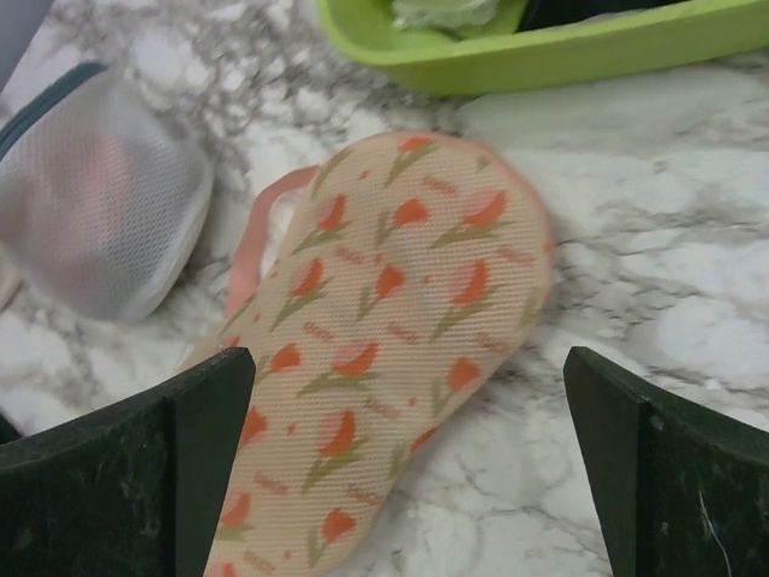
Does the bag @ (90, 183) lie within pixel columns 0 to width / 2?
yes

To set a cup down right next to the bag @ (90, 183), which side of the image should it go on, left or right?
left

